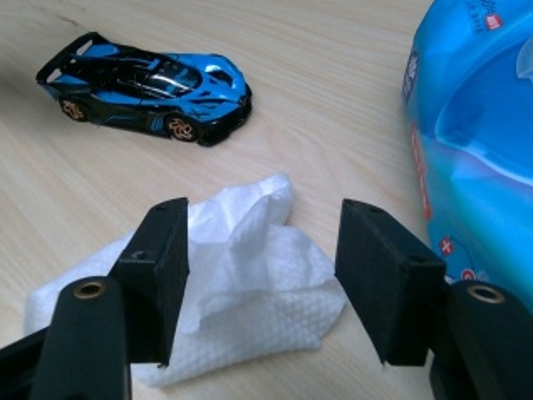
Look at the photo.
Prompt: From the camera's view, can you rule out the soft white wipe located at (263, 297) being to the right of the car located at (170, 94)?
Response: no

Prompt: Hit the car sideways toward the nearest side edge of the frame. Which way is that, left or right?
Response: left

Prompt: If a ripple spread out evenly in all directions from the camera, which object would it pass first, the car or the soft white wipe?
Response: the soft white wipe

